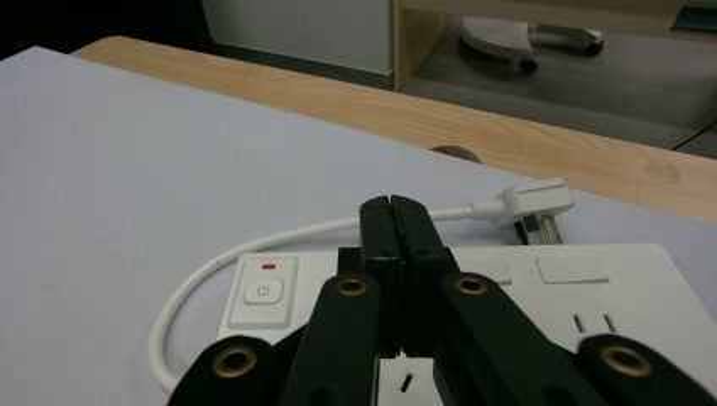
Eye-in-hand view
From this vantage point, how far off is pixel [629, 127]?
50.1 inches
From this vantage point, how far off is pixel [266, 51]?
64.4 inches
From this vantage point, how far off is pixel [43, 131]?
13.3 inches
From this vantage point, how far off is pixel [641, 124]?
50.5 inches
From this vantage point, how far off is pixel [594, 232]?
8.5 inches
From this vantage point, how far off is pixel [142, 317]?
7.8 inches
